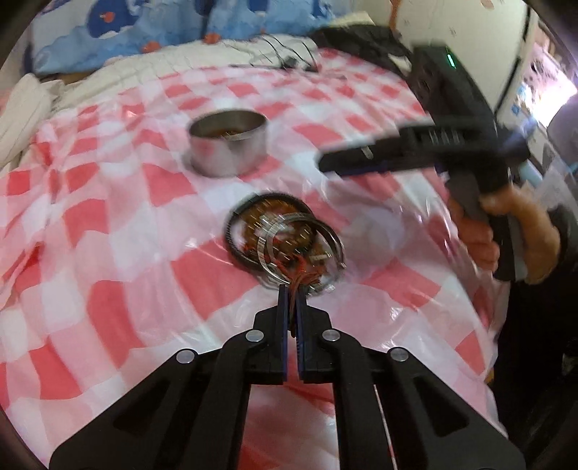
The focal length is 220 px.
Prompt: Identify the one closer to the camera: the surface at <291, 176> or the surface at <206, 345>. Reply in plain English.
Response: The surface at <291, 176> and the surface at <206, 345> differ in depth, and the closer of them is the surface at <206, 345>.

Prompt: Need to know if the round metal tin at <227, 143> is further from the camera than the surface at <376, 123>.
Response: No

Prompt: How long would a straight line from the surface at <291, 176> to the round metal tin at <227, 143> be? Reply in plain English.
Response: From the surface at <291, 176> to the round metal tin at <227, 143> it is 7.9 cm.

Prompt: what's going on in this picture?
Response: a black gripper is over a table with a red and white checked cloth, with a pile of round bangle-like items, a silver metal container, and a person's hand holding a black device on the right.

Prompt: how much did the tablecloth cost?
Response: can't tell from the photo

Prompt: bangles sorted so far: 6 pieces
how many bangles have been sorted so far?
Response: 6 pieces

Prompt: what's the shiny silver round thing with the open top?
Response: a metal cup or tin

